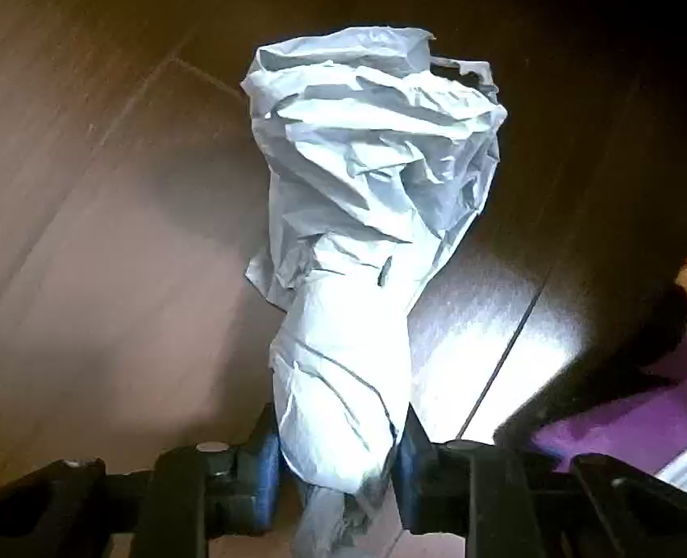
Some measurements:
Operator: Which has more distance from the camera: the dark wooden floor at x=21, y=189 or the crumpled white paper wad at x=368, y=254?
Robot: The dark wooden floor
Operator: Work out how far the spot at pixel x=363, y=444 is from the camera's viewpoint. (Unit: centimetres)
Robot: 11.5 cm
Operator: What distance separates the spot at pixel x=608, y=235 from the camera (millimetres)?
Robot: 177 mm
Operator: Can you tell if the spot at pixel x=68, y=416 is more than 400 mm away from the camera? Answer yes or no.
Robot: No
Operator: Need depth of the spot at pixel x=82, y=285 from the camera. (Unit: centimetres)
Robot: 15.7 cm
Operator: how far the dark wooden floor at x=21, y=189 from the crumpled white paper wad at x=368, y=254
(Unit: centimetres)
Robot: 10.7 cm
